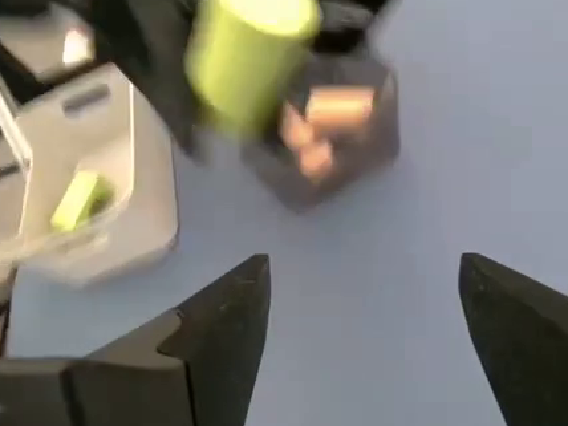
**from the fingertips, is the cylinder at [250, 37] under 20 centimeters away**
Yes

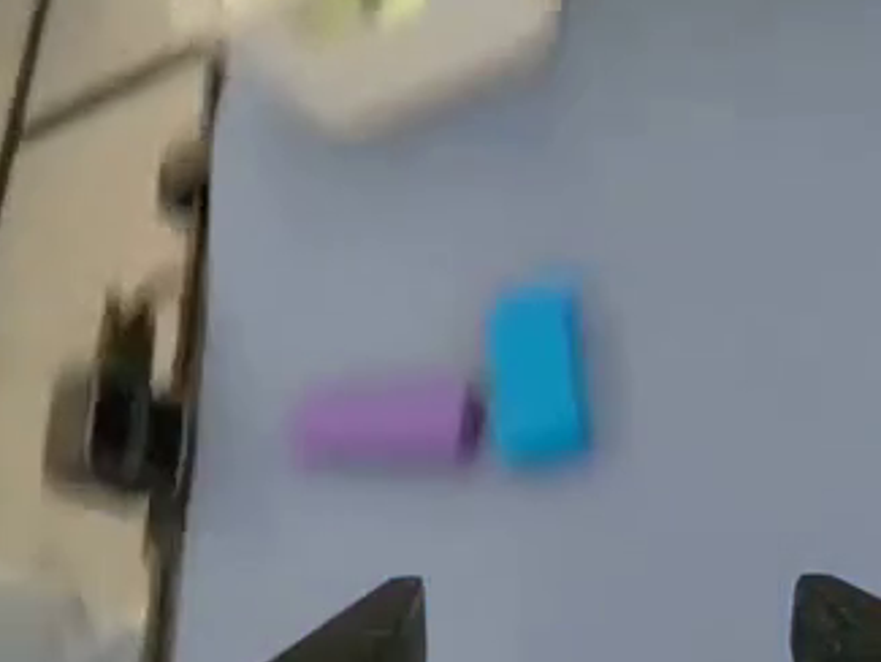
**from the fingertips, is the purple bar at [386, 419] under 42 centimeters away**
Yes

